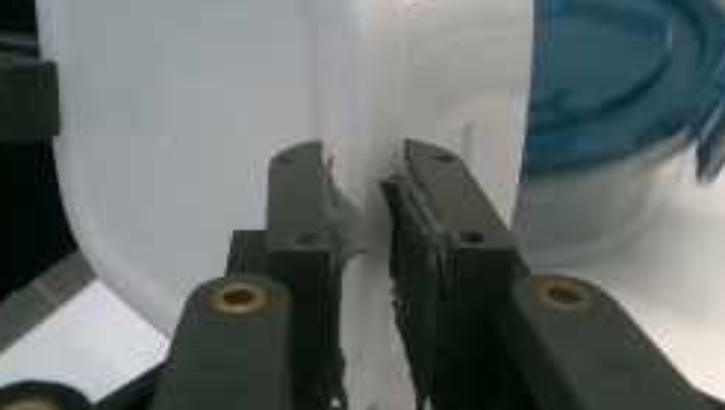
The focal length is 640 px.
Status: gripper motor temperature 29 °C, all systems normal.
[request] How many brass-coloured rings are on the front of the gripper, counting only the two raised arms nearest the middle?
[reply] There are two brass-coloured rings, one on each arm.
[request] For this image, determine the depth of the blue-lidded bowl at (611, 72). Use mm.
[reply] 228 mm
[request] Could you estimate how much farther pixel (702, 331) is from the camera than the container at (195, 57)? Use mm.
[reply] 67 mm
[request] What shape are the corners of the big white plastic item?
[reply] Its corners are rounded.
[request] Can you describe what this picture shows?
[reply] A dark gripper with worn, torn finger pads is in front of a white plastic container, with a clear container with a blue lid behind it on a white surface.
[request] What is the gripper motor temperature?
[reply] The gripper motor temperature is 29 °C.
